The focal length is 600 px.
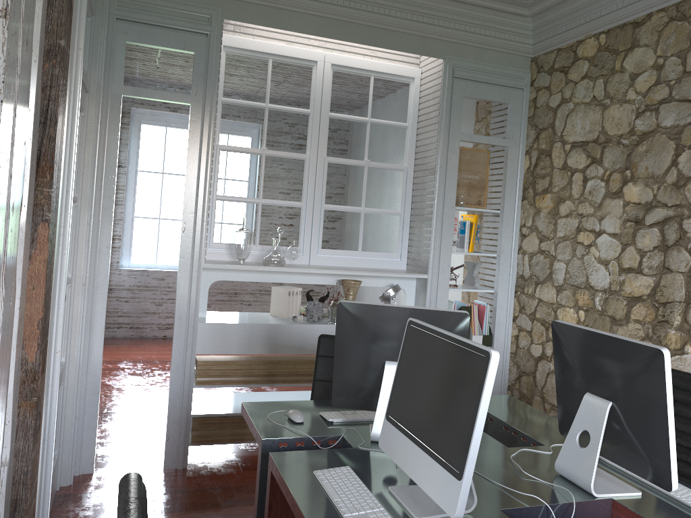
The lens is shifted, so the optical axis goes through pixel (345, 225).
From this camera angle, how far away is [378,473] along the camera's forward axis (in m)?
1.86

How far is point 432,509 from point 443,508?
0.15m

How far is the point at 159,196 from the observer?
23.5 feet

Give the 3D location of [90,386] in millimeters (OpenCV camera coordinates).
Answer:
(-1423, 901, 3337)

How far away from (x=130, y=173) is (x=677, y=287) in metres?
5.90

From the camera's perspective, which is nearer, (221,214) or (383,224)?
(221,214)

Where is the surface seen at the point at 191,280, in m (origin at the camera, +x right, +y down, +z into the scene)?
(-0.90, 0.32, 3.49)

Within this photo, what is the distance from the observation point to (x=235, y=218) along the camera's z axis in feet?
12.9

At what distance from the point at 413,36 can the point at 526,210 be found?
142 cm

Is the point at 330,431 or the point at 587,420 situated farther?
the point at 330,431

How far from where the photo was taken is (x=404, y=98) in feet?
14.2

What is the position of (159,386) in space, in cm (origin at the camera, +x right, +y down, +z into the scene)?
(-159, 138, 512)

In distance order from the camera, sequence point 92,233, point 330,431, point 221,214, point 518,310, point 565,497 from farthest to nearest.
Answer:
1. point 518,310
2. point 221,214
3. point 92,233
4. point 330,431
5. point 565,497

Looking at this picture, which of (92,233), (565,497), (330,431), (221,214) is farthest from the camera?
(221,214)

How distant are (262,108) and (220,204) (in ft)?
2.30

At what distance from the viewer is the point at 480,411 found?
1451mm

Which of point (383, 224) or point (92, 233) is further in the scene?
point (383, 224)

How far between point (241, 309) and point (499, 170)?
405 centimetres

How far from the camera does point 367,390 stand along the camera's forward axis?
7.30 feet

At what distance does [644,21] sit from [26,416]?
136 inches

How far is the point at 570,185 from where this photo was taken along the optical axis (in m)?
3.77

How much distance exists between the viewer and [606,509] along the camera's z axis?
1.80 metres

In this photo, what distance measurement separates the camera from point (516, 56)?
421 cm
